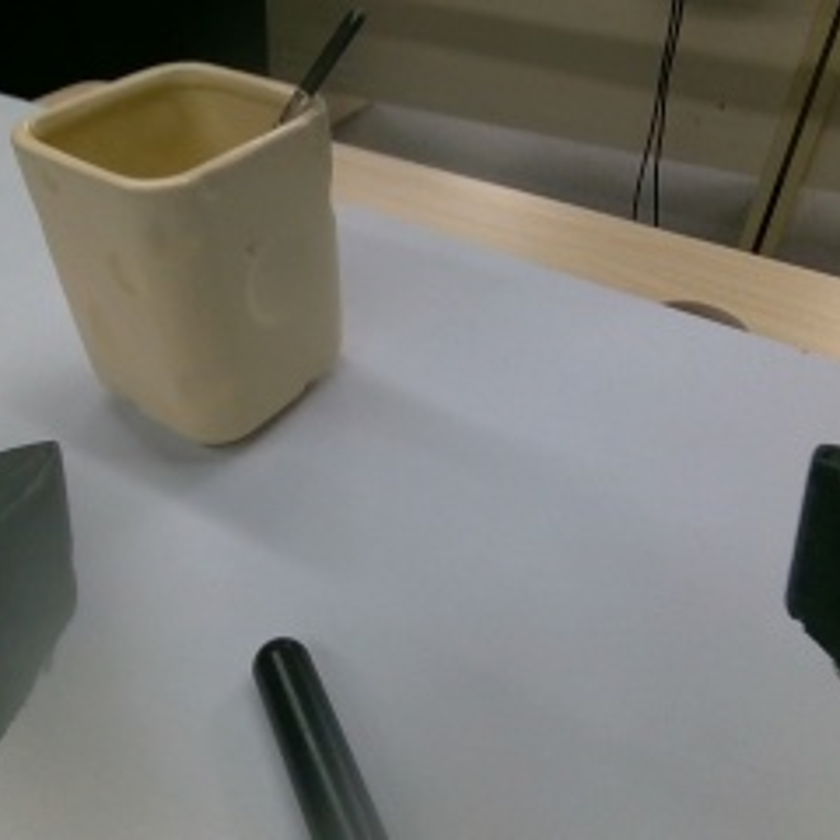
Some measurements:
Is the cup's width under 20 centimeters? Write 1 for yes and 0 for no. Answer: 1
Now find how far the cup seen at column 190, row 246 is from the thin brush seen at column 320, row 64. Answer: 7.1 centimeters
